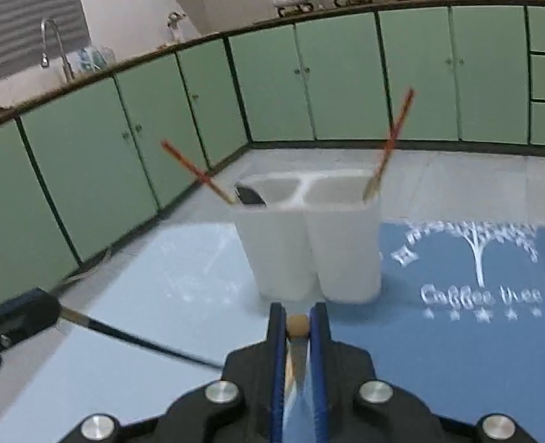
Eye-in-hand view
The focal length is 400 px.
Please identify which of the surface at column 231, row 337 and the surface at column 350, row 145 is nearest the camera. Return JSON. Answer: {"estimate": "surface at column 231, row 337"}
Give an estimate of the distance between the surface at column 258, row 72 and the surface at column 260, row 24. Give it in m. No need to be exact. Return JSON. Answer: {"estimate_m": 0.3}
How far is the surface at column 258, row 72 from me, looking through this camera? Give it in m. No need to be exact. Return JSON. Answer: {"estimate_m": 2.2}
In the actual world, the surface at column 231, row 337 is how far from the surface at column 350, row 145? Give it in m. No need to be exact. Return JSON. Answer: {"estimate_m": 1.9}
